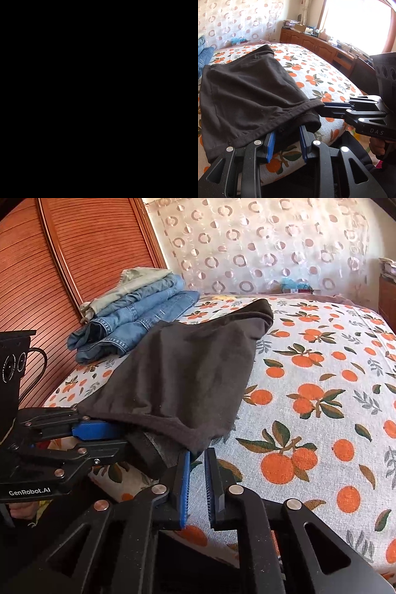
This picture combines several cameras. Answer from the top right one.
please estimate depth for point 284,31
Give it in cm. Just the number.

175.6

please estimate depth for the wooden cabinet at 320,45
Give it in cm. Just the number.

133.3

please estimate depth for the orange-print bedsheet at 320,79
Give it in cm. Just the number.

27.0

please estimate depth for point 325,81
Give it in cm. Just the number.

26.9

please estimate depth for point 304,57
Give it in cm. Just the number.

36.9

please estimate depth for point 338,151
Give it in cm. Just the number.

7.0

